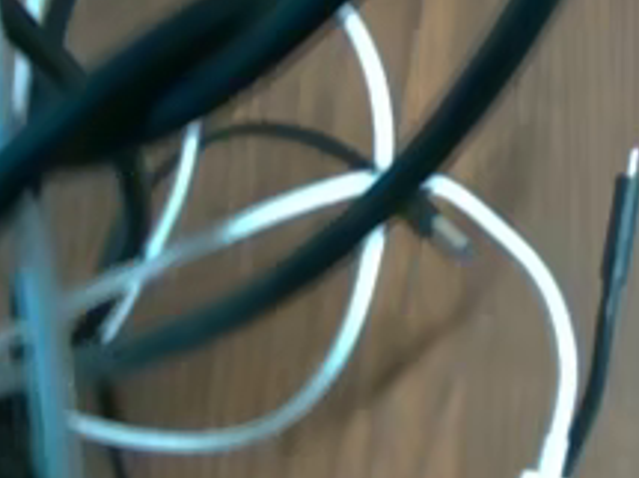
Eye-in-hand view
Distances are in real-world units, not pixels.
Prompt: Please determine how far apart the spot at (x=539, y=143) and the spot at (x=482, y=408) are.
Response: 0.088 m

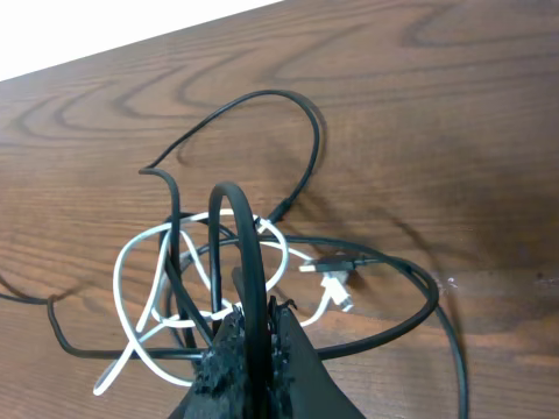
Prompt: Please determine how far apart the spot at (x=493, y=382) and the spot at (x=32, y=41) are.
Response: 0.646 m

